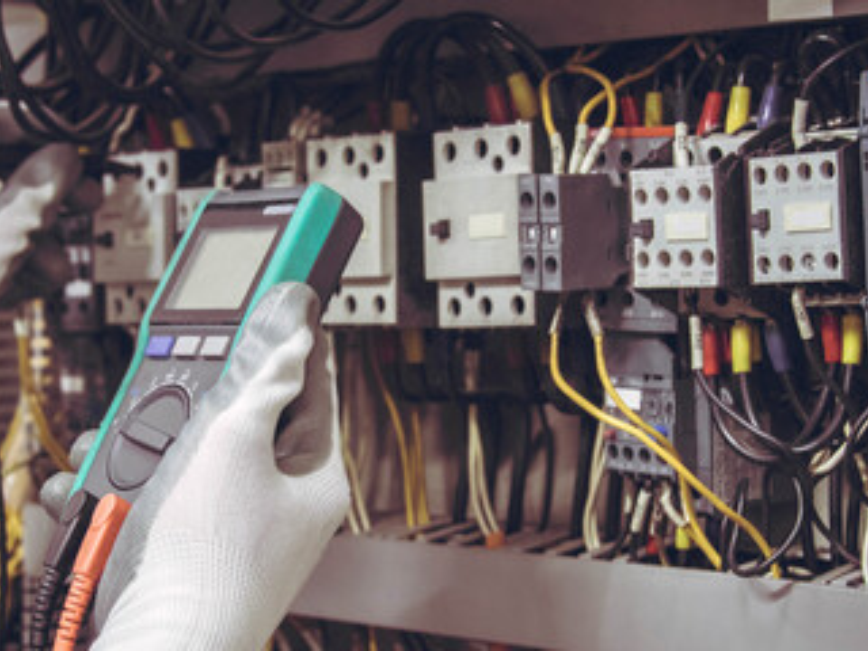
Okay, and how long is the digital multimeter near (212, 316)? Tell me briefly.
0.19 m.
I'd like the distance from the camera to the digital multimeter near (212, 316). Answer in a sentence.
The camera is 1.07 m from the digital multimeter near (212, 316).
